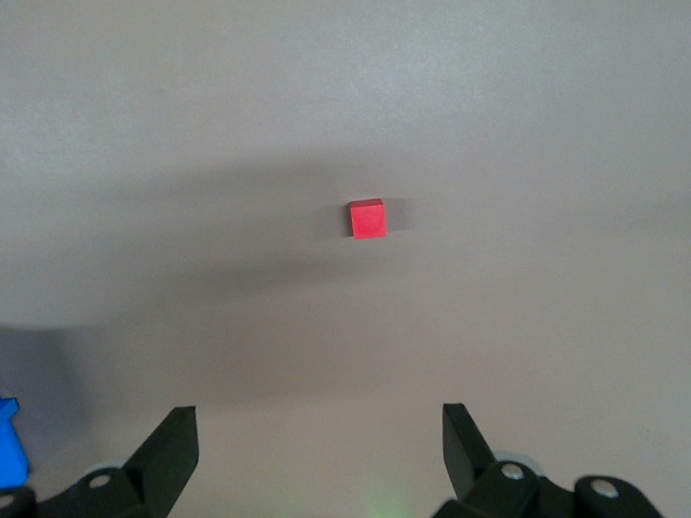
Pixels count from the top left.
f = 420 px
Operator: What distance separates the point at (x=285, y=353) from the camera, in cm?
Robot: 52.9 centimetres from the camera.
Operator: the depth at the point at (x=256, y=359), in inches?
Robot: Roughly 21.0 inches from the viewpoint.
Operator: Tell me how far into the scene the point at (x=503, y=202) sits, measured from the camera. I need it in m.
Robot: The point at (x=503, y=202) sits about 0.471 metres away.
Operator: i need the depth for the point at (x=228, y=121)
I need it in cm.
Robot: Maybe 44.0 centimetres.
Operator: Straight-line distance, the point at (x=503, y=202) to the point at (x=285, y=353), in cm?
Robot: roughly 32.0 centimetres
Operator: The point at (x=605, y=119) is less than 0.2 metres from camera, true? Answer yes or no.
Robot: No.
